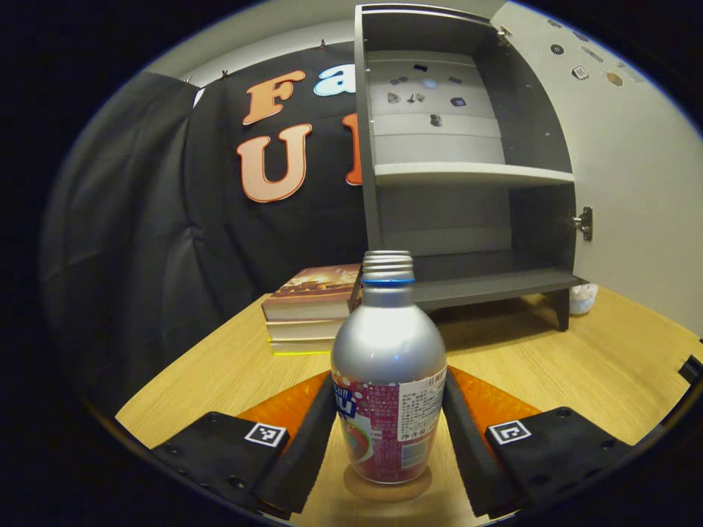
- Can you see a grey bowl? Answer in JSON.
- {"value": false}
